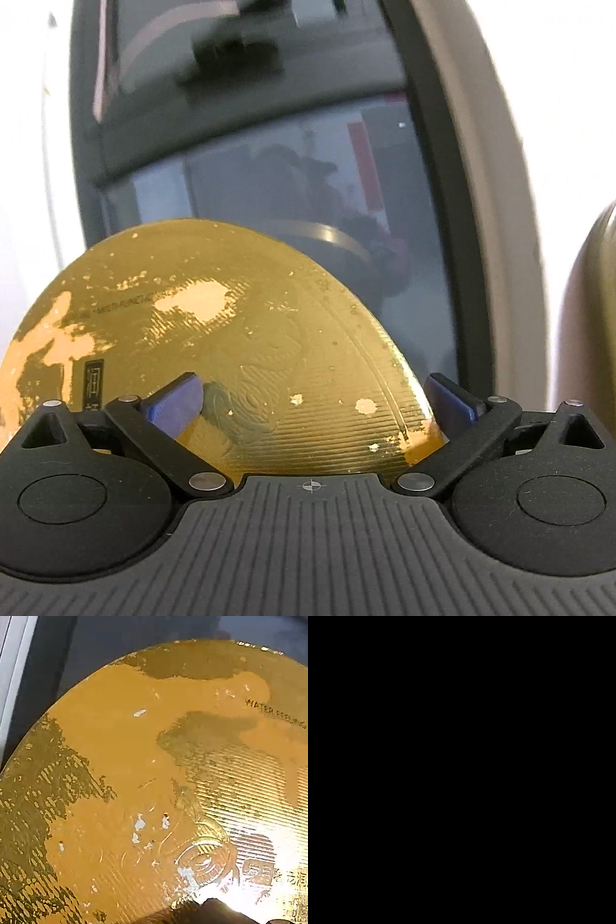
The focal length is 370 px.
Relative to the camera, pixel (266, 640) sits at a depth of 18.7 inches.
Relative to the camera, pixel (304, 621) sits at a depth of 18.7 inches.
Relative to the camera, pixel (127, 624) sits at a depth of 16.8 inches.
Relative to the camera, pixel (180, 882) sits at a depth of 5.5 inches.
